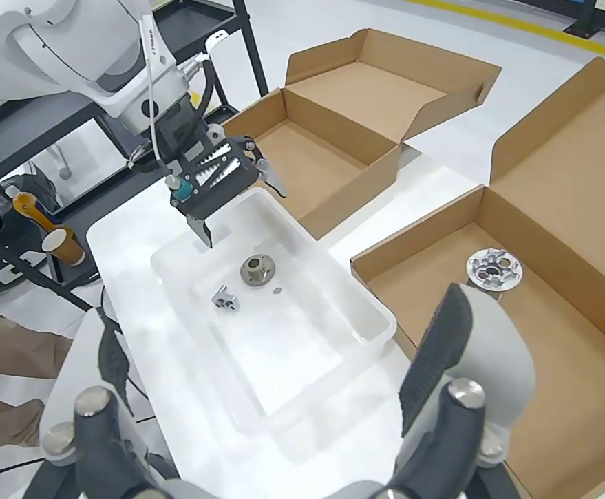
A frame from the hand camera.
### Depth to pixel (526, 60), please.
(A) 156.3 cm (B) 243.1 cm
A

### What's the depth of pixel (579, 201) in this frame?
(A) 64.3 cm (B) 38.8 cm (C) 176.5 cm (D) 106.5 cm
B

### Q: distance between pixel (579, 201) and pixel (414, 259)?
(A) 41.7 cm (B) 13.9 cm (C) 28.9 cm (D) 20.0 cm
D

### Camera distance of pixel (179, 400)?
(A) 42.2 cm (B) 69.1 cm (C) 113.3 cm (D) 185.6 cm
A

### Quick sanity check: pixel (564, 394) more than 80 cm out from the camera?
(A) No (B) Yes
A

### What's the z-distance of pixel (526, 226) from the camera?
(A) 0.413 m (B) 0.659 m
A

